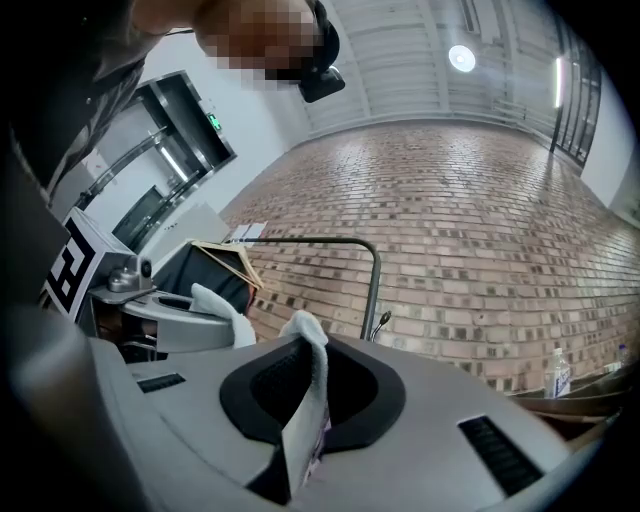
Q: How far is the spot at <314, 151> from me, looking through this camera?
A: 2.38 meters.
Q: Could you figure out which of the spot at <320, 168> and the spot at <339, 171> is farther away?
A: The spot at <320, 168>.
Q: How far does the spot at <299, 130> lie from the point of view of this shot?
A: 3.47 meters.
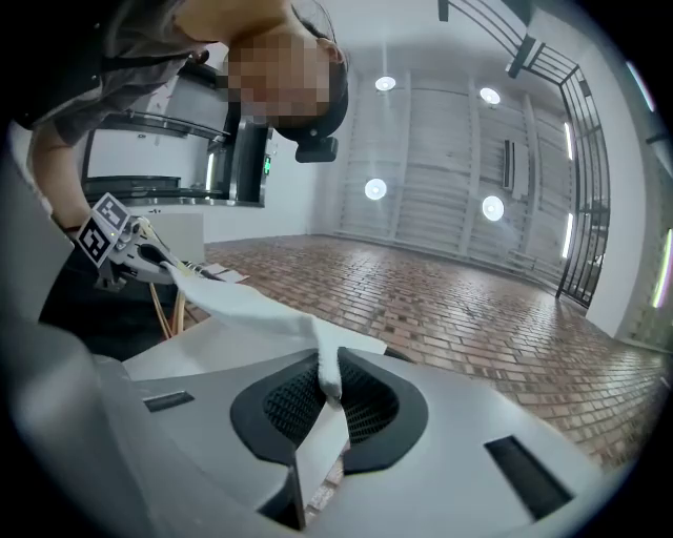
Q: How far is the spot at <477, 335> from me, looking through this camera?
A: 0.61 meters.
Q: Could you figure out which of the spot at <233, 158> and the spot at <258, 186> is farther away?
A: The spot at <258, 186>.
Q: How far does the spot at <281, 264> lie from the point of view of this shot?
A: 1.34 meters.
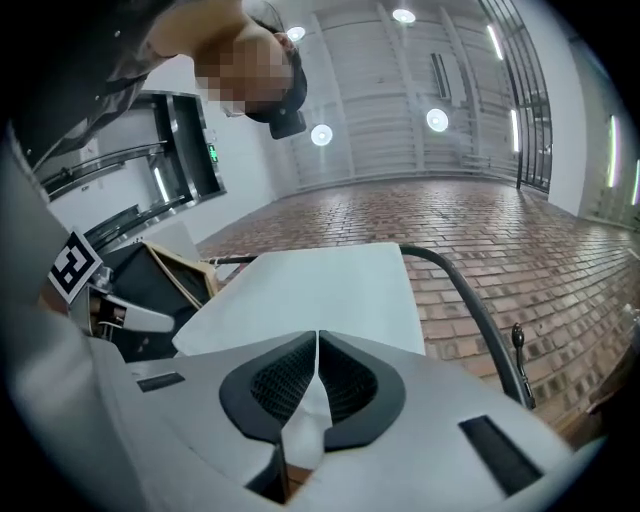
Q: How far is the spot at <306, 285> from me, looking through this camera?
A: 0.27 meters.
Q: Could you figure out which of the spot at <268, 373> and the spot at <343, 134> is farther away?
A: The spot at <343, 134>.
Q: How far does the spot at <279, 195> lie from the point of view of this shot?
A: 4.02 meters.
